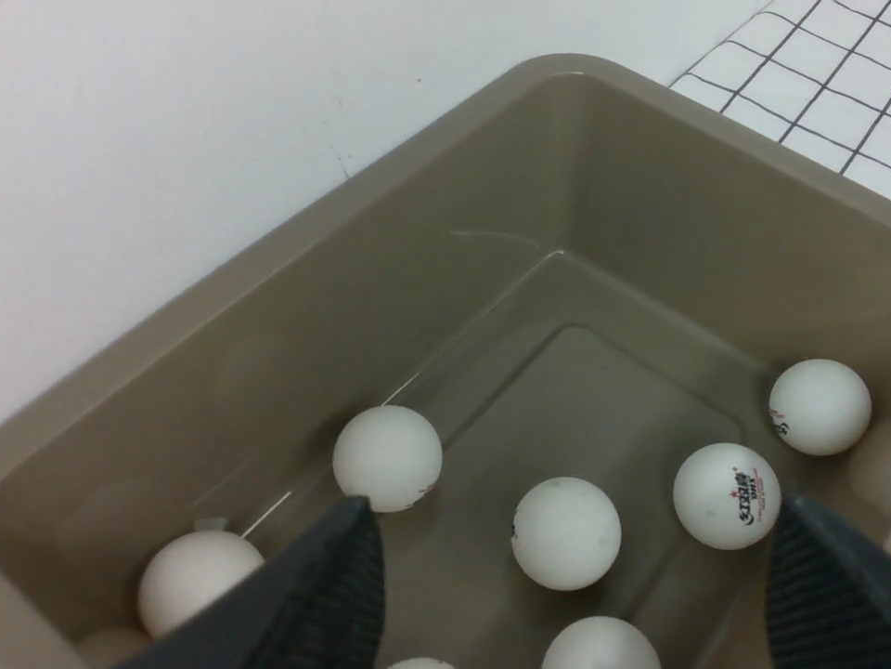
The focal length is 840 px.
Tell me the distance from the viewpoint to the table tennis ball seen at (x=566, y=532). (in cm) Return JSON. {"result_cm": 28.9}
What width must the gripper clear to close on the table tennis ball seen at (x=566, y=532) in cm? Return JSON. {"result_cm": 3.9}
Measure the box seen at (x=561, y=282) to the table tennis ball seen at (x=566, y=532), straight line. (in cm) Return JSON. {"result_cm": 15.3}
